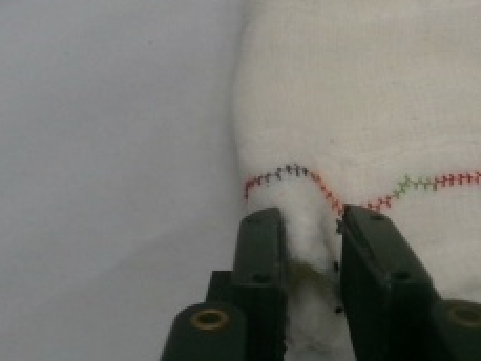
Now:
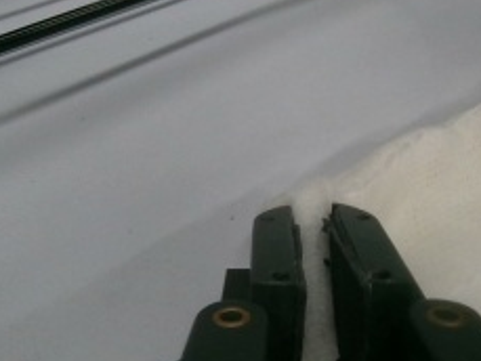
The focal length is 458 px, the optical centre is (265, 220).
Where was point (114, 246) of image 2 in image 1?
[57, 66]
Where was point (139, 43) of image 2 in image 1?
out of view
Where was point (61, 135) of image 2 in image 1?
out of view
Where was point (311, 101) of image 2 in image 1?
out of view
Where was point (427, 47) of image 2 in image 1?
out of view
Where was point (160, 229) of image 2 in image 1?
[94, 54]
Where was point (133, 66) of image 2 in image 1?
out of view
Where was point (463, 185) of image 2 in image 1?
out of view
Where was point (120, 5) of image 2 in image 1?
out of view
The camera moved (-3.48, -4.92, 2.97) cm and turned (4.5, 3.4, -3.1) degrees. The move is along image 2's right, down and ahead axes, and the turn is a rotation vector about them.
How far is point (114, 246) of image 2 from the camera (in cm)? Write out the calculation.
In image 1: (57, 66)
Lens distortion: small
With the camera's turn undone = (57, 66) rotated by (-4.5, -3.4, 3.1) degrees = (37, 90)
Shift in y = 90 − 246 = -156 px
Pixels from centre = 90 − 220 = -130 px
Depth = (focal length × move down − pixels from centre × move ahead) / shift = (458 × (-4.92) − (-130) × 2.97) / (-156) = (-2253.36 − (-386.1)) / (-156) = -1867.26 / (-156) = 12.0 cm
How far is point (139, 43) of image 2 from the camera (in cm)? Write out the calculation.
In image 1: out of view, so can't triangulate
Estimated depth ≈ 15.2 cm
